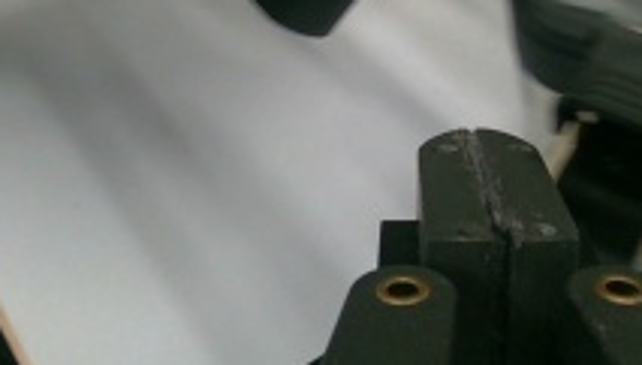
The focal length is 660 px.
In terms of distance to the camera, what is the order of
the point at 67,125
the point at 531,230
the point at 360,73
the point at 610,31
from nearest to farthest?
the point at 531,230 → the point at 610,31 → the point at 360,73 → the point at 67,125

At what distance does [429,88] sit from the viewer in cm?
22.2

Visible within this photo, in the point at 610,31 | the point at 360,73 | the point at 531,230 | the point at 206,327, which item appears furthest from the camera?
the point at 360,73

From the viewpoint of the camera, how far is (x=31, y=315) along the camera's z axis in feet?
0.744

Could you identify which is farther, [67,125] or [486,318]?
[67,125]

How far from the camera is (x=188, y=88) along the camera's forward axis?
25.7cm

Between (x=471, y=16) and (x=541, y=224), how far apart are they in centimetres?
17.5

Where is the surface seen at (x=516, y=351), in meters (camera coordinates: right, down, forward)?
(0.023, 0.019, 0.074)

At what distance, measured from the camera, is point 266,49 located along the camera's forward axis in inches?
10.03

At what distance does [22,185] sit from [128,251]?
2.31 inches

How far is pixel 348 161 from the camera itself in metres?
0.218

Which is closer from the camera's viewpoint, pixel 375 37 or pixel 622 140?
pixel 622 140

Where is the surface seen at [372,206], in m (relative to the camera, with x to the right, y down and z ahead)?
(0.017, 0.007, 0.206)

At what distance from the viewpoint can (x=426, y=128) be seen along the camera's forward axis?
214 mm

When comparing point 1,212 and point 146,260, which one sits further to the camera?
point 1,212

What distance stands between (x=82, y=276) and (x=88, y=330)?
0.78 inches

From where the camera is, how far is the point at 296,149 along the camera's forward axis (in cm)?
22.7

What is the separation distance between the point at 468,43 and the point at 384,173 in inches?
2.29

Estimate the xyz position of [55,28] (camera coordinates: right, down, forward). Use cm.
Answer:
(-11.2, -6.7, 29.9)

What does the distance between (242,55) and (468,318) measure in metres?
0.199

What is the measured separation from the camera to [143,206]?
0.771 feet

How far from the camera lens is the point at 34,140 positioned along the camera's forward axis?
26.8cm

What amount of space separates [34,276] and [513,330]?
0.653ft
